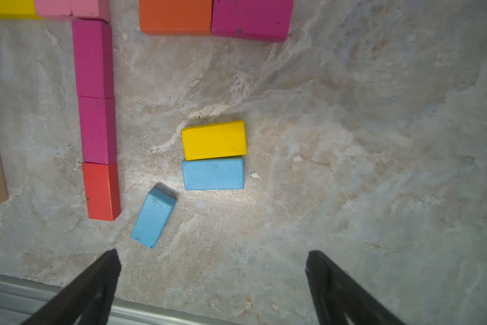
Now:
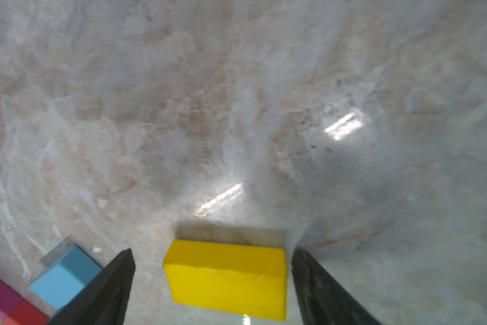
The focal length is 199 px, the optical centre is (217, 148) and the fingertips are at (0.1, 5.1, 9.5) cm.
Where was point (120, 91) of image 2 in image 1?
[370, 133]
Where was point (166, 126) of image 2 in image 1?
[371, 159]
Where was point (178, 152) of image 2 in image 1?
[363, 171]
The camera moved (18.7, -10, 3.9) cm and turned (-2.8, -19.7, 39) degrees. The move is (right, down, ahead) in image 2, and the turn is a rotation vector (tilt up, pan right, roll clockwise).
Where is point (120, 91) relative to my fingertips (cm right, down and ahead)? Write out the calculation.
Same point in image 1: (370, 133)
Lens distortion: small
With the camera's turn undone = (370, 133) rotated by (2.8, 19.7, -39) degrees = (447, -47)
Parallax in x = 447 - 120 = 327 px
Pixels from centre = 447 - 217 = 230 px
Depth = (focal length * move right - pixels from centre * move ahead) / parallax = (199 * 18.7 - 230 * 3.9) / 327 = (3721.3 - 897) / 327 = 2824.3 / 327 = 8.6 cm
Right of the camera ~ -4.2 cm
Down from the camera ~ -2.3 cm
Offset = (right, down, depth) - fingertips = (-4.2, -2.3, 8.6) - (0.1, 5.1, 9.5) = (-4.3, -7.4, -0.9) cm
Between the fingers? no
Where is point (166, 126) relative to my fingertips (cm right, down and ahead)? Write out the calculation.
Same point in image 1: (371, 159)
Lens distortion: small
With the camera's turn undone = (371, 159) rotated by (2.8, 19.7, -39) degrees = (475, -21)
Parallax in x = 475 - 166 = 309 px
Pixels from centre = 475 - 217 = 258 px
Depth = (focal length * move right - pixels from centre * move ahead) / parallax = (199 * 18.7 - 258 * 3.9) / 309 = (3721.3 - 1006.2) / 309 = 2715.1 / 309 = 8.8 cm
Right of the camera = (x - centre x) * depth / focal length = (166 - 217) * 8.8 / 199 = -2.3 cm
Down from the camera = (y - centre y) * depth / focal length = (126 - 148) * 8.8 / 199 = -1.0 cm
Offset = (right, down, depth) - fingertips = (-2.3, -1.0, 8.8) - (0.1, 5.1, 9.5) = (-2.4, -6.1, -0.7) cm
Between the fingers? no
